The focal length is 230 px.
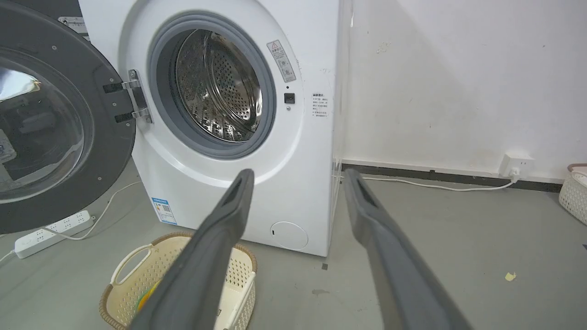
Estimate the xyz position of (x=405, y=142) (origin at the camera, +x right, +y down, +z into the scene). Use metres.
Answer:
(0.481, -0.084, 0.954)

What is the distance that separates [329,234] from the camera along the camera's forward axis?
0.62m

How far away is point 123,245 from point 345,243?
29.79 inches

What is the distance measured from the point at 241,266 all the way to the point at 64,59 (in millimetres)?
598

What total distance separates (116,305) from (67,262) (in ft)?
1.45

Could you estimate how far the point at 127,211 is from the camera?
3.029 feet

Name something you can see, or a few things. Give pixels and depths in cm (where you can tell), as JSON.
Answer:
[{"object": "door", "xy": [55, 124], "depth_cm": 47.1}, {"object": "white power strip", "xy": [51, 230]}]

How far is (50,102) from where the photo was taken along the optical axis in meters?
0.44

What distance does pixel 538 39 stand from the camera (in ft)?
2.19

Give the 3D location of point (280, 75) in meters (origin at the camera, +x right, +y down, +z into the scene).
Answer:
(-0.023, -0.176, 0.456)

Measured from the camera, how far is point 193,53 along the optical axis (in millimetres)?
635

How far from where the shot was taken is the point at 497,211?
0.80 m

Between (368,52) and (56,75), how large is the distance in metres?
0.89

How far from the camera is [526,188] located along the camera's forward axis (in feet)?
2.92

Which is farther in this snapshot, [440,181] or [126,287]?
[440,181]

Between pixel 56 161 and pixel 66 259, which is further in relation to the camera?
pixel 66 259

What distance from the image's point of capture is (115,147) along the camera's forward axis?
555 millimetres
